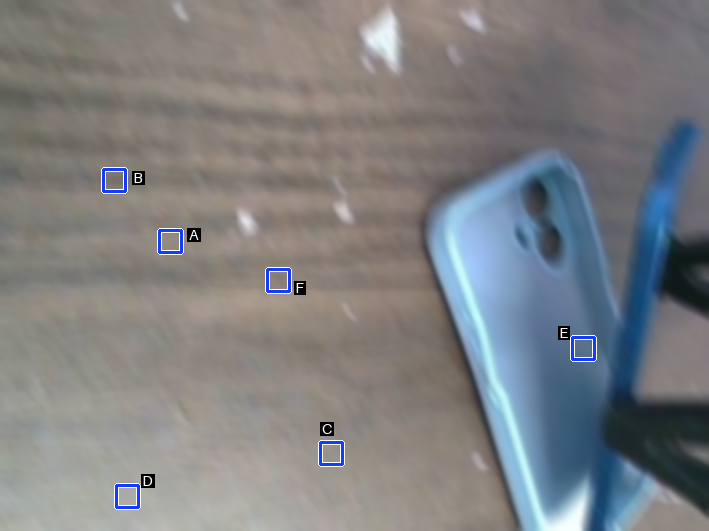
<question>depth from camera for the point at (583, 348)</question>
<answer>Close to 29.6 cm.</answer>
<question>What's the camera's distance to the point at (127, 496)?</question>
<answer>Roughly 19.6 cm from the viewpoint.</answer>
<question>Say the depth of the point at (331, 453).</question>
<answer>23.0 cm from the camera.</answer>
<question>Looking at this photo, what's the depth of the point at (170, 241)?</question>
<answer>It's roughly 20.5 cm from the lens.</answer>
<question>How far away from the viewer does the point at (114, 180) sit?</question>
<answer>The point at (114, 180) sits about 19.7 cm away.</answer>
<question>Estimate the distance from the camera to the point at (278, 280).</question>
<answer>22.2 cm.</answer>
